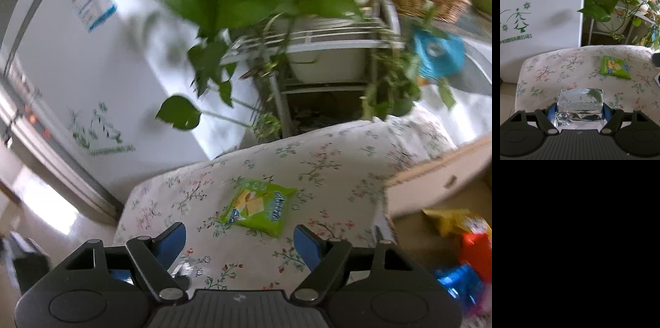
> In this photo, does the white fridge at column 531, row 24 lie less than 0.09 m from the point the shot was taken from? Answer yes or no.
no
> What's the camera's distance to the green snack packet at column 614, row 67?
approximately 0.224 m
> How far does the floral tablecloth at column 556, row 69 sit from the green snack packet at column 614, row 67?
approximately 0.150 m
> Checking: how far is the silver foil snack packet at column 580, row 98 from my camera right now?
approximately 0.133 m
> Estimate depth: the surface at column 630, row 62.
approximately 0.265 m
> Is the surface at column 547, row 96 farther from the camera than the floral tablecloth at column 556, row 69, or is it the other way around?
the floral tablecloth at column 556, row 69
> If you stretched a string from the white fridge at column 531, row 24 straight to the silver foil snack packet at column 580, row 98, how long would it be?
approximately 0.249 m
